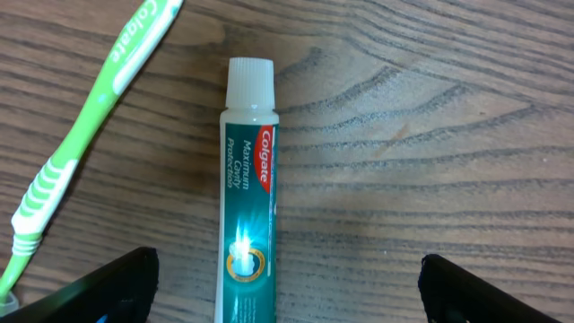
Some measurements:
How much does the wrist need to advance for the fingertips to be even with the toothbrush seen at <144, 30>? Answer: The toothbrush seen at <144, 30>: 2.0 inches.
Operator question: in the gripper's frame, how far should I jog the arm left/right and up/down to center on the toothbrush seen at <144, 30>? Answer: The in-plane displacement from the gripper axis to the toothbrush seen at <144, 30> amounts to 2.1 inches left and 2.7 inches up.
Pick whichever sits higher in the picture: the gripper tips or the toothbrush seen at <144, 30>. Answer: In the picture, the toothbrush seen at <144, 30> appears higher than the gripper tips.
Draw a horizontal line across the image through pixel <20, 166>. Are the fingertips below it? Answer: Yes.
